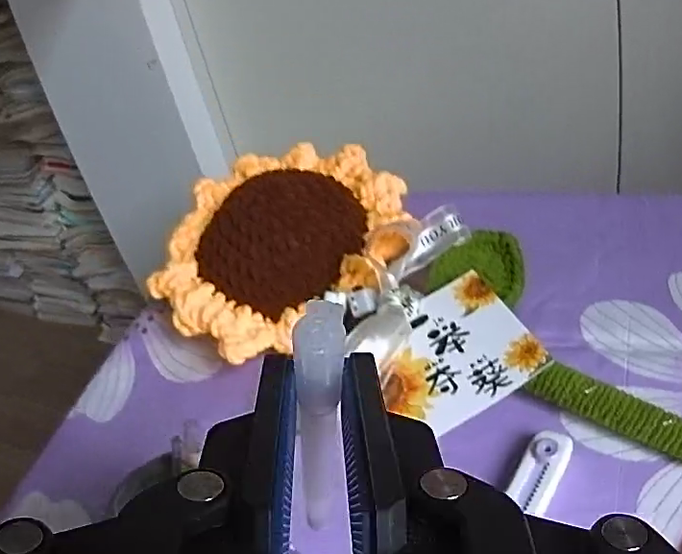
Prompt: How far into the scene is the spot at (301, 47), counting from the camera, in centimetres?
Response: About 67.3 centimetres.

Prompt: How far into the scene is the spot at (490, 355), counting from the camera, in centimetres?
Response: About 34.2 centimetres.

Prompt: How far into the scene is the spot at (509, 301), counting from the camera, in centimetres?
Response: About 39.3 centimetres.

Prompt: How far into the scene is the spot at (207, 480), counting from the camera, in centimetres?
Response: About 8.1 centimetres.

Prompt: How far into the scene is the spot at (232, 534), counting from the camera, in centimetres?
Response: About 7.6 centimetres.

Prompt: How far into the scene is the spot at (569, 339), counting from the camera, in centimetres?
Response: About 37.0 centimetres.

